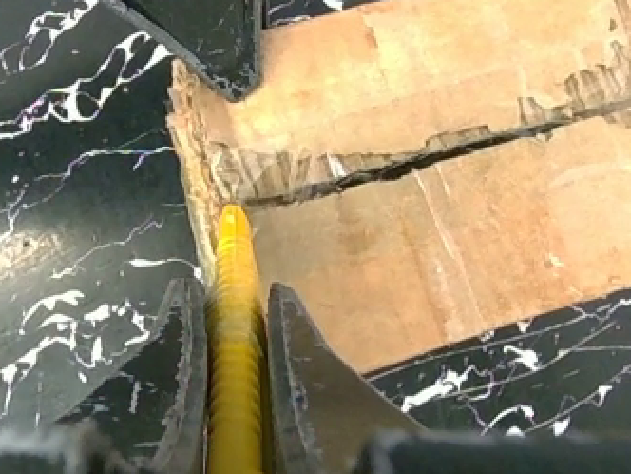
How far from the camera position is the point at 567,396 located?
17.36 inches

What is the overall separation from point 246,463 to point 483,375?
0.360 meters

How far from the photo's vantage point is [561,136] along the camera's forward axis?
228 mm

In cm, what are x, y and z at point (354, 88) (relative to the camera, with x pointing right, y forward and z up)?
(1.2, 22.7, 4.5)

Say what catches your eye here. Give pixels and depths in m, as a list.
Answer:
- yellow knife (229,248): 0.163 m

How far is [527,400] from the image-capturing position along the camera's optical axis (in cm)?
43.8

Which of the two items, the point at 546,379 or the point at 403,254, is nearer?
the point at 403,254

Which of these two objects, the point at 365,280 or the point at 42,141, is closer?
the point at 365,280

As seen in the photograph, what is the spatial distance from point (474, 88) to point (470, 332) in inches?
2.89

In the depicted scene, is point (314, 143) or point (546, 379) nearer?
point (314, 143)

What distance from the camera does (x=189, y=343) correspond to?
0.354ft

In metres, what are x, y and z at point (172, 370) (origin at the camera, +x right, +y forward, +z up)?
(-0.019, 0.097, -0.017)

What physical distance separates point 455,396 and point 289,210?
252 millimetres

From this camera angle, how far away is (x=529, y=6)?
23.6cm

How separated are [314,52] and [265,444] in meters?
0.151

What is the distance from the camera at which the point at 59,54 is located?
438 millimetres

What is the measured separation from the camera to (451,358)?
17.16 inches

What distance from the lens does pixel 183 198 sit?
43.2cm
